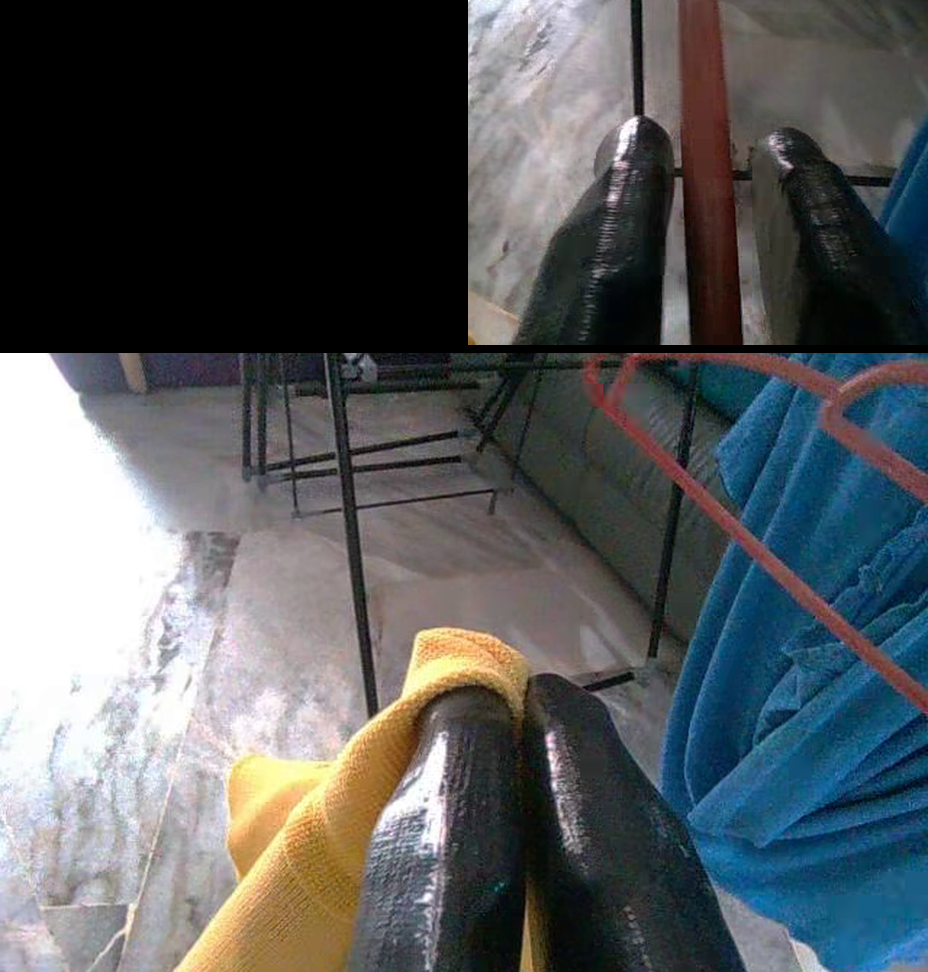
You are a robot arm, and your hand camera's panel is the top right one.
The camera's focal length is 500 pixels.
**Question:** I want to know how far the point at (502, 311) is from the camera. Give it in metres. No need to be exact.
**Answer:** 0.76m

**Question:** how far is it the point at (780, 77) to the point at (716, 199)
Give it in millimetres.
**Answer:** 943mm

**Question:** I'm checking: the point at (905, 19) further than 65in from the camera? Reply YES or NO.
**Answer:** NO

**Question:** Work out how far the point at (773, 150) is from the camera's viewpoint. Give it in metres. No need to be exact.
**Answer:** 0.10m

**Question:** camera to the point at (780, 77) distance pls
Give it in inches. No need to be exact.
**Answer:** 39in

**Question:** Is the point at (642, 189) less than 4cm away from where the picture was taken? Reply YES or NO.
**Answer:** NO

